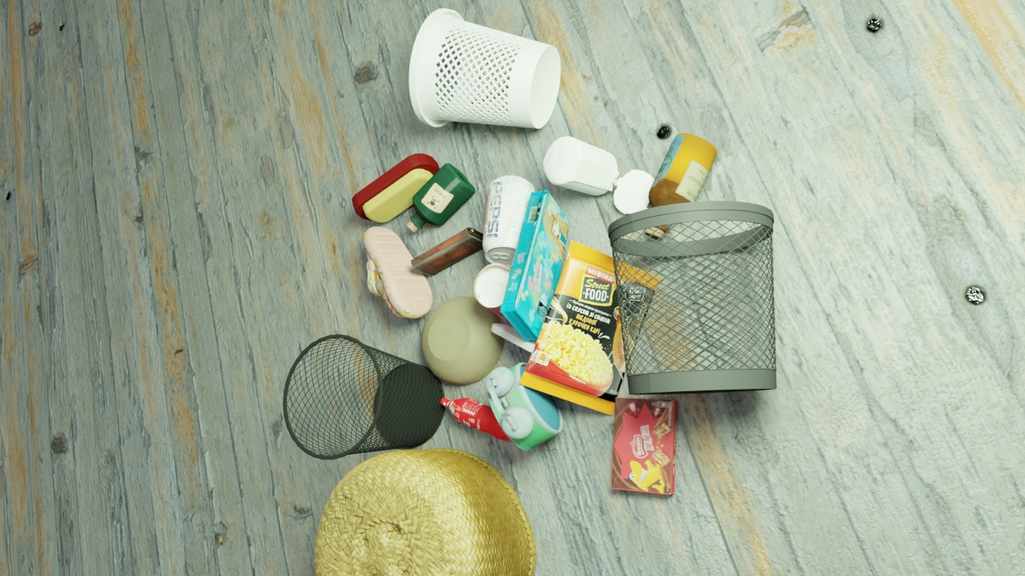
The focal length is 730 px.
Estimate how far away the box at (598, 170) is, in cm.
113.9
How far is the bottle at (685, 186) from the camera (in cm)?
109.8
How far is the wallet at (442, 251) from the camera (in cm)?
125.2
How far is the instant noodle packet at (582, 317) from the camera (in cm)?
108.1
